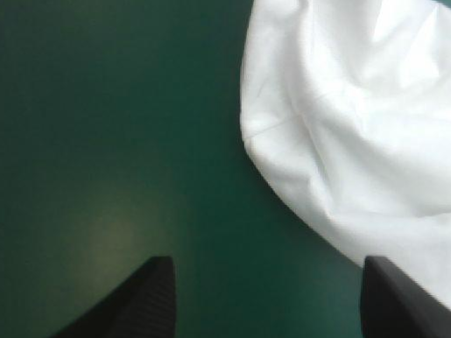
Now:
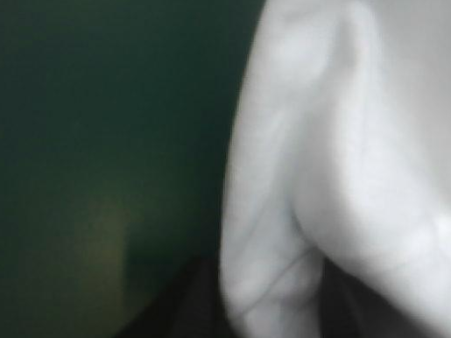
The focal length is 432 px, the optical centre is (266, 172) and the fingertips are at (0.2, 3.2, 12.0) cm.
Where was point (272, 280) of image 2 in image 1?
[270, 125]
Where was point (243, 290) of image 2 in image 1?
[252, 124]
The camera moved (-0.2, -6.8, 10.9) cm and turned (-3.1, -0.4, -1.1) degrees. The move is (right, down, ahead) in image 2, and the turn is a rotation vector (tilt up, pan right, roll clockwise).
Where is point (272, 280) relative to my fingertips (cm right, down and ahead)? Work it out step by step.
Same point in image 1: (270, 125)
Lens distortion: small
With the camera's turn undone = (270, 125) rotated by (3.1, 0.4, 1.1) degrees = (274, 101)
Parallax in y = 101 - 280 = -179 px
Pixels from centre = 101 - 172 = -71 px
Depth = (focal length * move down - pixels from centre * move ahead) / parallax = (432 * (-6.8) - (-71) * 10.9) / (-179) = (-2937.6 - (-773.9)) / (-179) = -2163.7 / (-179) = 12.1 cm
Right of the camera = (x - centre x) * depth / focal length = (272 - 266) * 12.1 / 432 = 0.2 cm
Down from the camera = (y - centre y) * depth / focal length = (280 - 172) * 12.1 / 432 = 3.0 cm
Offset = (right, down, depth) - fingertips = (0.2, 3.0, 12.1) - (0.2, 3.2, 12.0) = (0.0, -0.2, 0.1) cm
Between the fingers? yes
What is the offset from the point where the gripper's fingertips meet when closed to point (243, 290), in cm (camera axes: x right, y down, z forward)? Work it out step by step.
Same point in image 1: (252, 124)
Lens distortion: small
With the camera's turn undone = (252, 124) rotated by (3.1, 0.4, 1.1) degrees = (256, 100)
Parallax in y = 100 - 290 = -190 px
Pixels from centre = 100 - 172 = -72 px
Depth = (focal length * move down - pixels from centre * move ahead) / parallax = (432 * (-6.8) - (-72) * 10.9) / (-190) = (-2937.6 - (-784.8)) / (-190) = -2152.8 / (-190) = 11.3 cm
Right of the camera = (x - centre x) * depth / focal length = (243 - 266) * 11.3 / 432 = -0.6 cm
Down from the camera = (y - centre y) * depth / focal length = (290 - 172) * 11.3 / 432 = 3.1 cm
Offset = (right, down, depth) - fingertips = (-0.6, 3.1, 11.3) - (0.2, 3.2, 12.0) = (-0.8, -0.1, -0.7) cm
Between the fingers? yes
